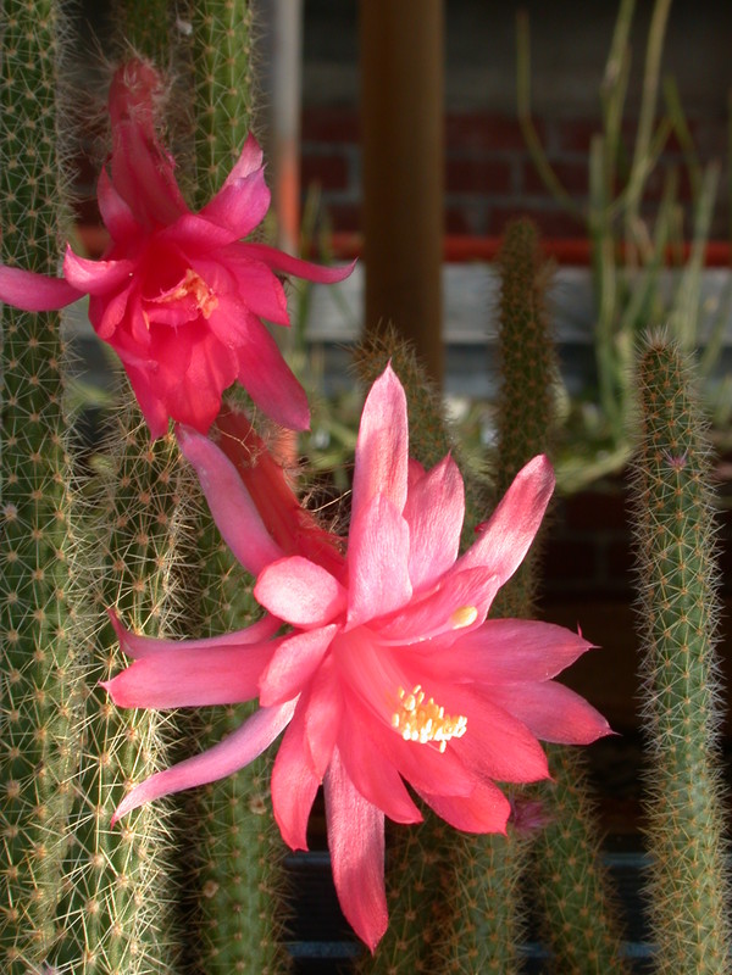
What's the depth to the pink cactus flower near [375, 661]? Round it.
around 26 cm

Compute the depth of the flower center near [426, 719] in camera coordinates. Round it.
around 26 cm

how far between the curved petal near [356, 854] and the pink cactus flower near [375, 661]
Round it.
around 3 cm

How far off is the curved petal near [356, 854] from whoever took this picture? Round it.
around 27 cm

